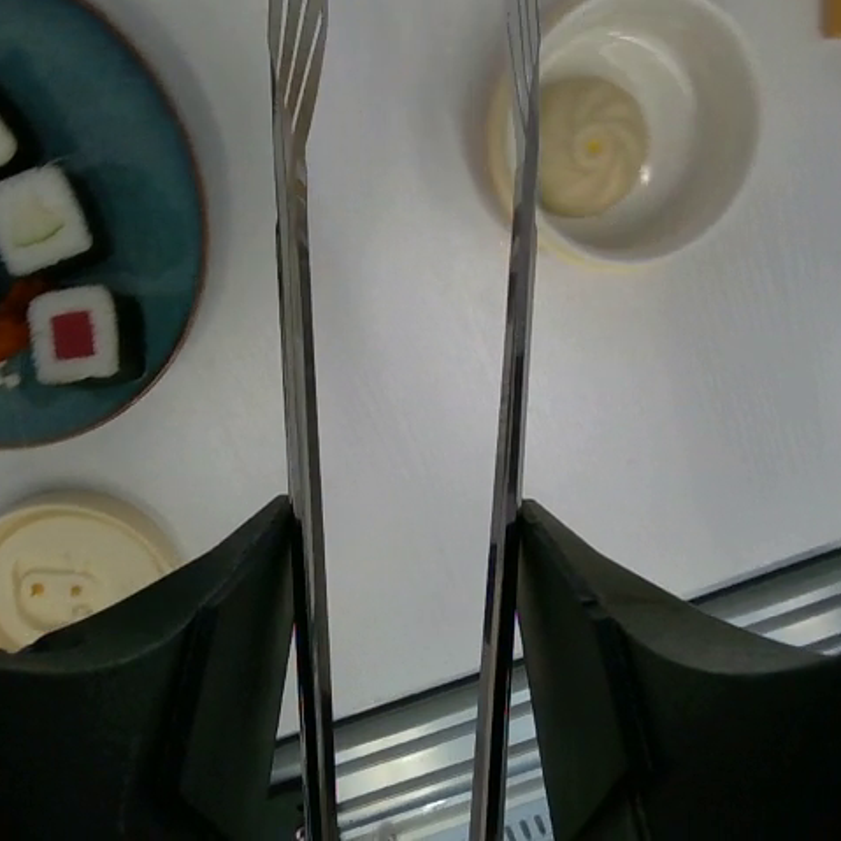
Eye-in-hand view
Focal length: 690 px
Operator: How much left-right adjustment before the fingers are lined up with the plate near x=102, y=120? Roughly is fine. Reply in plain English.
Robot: With respect to the gripper tips, the lateral displacement of the plate near x=102, y=120 is 14 cm left.
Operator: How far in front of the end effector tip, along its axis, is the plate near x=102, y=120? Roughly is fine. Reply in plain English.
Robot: For the fingertips to be even with the plate near x=102, y=120, the arm must advance 21 cm.
